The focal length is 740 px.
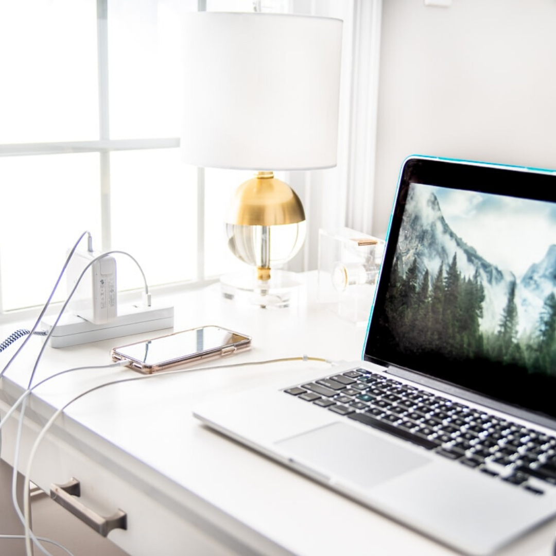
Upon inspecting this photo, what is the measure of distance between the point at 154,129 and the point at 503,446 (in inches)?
46.9

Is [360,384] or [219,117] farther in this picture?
[219,117]

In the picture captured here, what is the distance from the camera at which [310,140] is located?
4.03 feet

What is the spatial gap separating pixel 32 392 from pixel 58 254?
0.70 m

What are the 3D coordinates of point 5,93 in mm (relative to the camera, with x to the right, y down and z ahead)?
(-518, -351, 1410)

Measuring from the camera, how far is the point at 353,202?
5.83 ft

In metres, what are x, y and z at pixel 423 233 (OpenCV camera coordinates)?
(0.18, -0.05, 0.91)

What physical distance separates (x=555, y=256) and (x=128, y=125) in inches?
42.8

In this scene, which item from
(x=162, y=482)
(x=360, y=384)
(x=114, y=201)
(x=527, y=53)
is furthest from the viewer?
(x=114, y=201)

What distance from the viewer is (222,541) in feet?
2.15

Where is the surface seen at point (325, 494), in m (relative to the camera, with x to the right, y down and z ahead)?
(0.04, 0.19, 0.66)

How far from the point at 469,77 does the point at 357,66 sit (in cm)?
28

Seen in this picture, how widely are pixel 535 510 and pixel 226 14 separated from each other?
87cm

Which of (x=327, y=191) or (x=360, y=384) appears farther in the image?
(x=327, y=191)

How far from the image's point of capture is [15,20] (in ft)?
4.55

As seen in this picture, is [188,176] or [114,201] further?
[188,176]

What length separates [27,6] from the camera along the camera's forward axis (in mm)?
1396

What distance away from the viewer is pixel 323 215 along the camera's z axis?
1.79 m

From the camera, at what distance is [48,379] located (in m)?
0.92

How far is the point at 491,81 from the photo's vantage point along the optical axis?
58.8 inches

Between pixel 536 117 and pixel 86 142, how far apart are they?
899 mm

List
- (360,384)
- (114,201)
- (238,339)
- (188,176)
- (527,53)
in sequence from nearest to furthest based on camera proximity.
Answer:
(360,384) → (238,339) → (527,53) → (114,201) → (188,176)

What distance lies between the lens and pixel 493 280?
829mm
